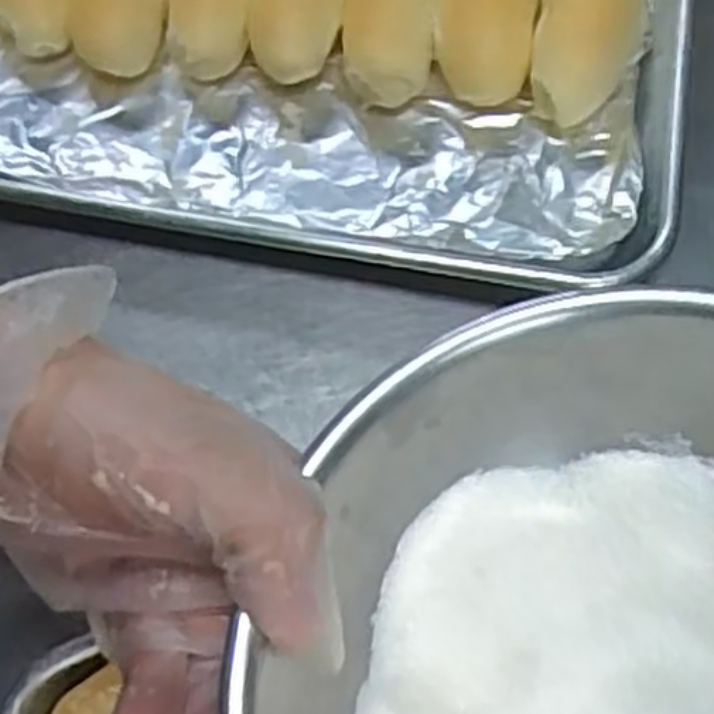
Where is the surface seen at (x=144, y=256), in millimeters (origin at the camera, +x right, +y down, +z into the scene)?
(-95, -45, 434)

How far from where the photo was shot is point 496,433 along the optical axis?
26.0 centimetres

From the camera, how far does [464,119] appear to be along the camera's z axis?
461 millimetres

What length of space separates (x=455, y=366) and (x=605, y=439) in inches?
2.15

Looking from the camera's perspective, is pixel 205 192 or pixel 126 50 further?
pixel 126 50

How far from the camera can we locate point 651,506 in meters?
0.265

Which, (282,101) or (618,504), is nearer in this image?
(618,504)

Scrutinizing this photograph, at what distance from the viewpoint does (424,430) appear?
9.74 inches

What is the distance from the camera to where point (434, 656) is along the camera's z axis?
255mm

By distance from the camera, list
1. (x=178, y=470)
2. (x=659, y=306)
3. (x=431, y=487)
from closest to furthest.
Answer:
1. (x=178, y=470)
2. (x=659, y=306)
3. (x=431, y=487)

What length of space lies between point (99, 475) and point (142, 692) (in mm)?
52

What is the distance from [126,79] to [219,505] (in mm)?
333

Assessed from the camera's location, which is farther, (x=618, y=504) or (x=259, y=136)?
(x=259, y=136)

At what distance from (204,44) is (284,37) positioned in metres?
0.039

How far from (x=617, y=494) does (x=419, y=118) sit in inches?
9.83

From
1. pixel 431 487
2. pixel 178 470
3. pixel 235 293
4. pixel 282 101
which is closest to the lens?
pixel 178 470

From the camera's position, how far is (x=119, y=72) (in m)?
0.481

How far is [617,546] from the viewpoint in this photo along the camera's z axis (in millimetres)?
266

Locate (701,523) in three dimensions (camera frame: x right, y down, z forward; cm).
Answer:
(9.0, 4.3, 26.3)

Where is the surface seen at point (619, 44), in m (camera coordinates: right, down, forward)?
(0.122, -0.145, 0.456)

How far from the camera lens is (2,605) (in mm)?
367

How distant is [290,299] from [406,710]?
0.697ft

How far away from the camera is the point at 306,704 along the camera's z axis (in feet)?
0.762
